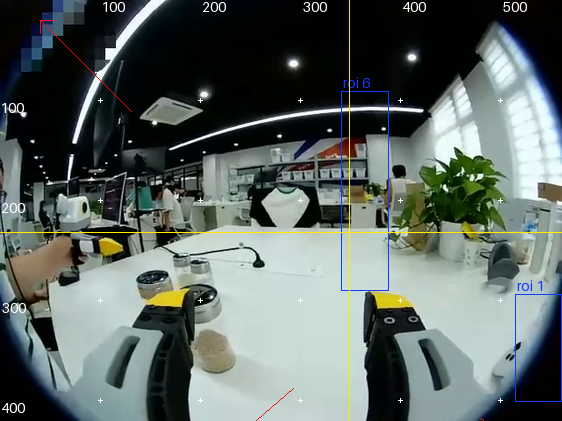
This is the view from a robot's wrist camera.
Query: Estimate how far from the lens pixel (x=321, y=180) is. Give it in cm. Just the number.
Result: 489
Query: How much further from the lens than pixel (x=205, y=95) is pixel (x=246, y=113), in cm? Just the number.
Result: 117
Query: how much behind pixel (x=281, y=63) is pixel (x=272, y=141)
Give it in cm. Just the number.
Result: 332
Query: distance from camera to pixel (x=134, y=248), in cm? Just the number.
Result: 164
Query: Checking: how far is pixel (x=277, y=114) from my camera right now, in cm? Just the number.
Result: 383
